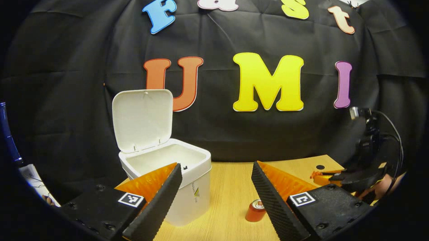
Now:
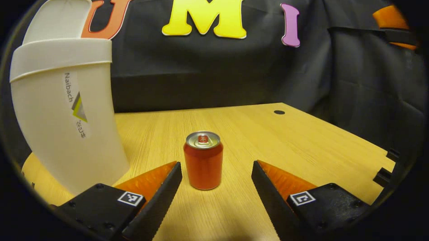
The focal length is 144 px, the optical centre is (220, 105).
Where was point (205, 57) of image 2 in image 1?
[268, 128]
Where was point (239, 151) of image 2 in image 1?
hidden
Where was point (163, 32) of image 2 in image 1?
[234, 109]
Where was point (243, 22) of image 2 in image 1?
[301, 93]
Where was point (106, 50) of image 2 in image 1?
[208, 164]
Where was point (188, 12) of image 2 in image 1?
[254, 88]
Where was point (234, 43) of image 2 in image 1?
[293, 114]
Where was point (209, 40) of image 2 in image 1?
[272, 114]
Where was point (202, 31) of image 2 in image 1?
[267, 107]
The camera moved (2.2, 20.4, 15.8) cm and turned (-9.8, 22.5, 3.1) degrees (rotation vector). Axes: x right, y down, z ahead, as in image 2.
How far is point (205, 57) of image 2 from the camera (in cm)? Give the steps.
Same point in image 1: (268, 128)
Lens distortion: too large to triangulate
Estimated depth: about 51.1 cm
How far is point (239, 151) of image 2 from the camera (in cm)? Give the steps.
Same point in image 1: hidden, so can't triangulate
Estimated depth: about 33.2 cm
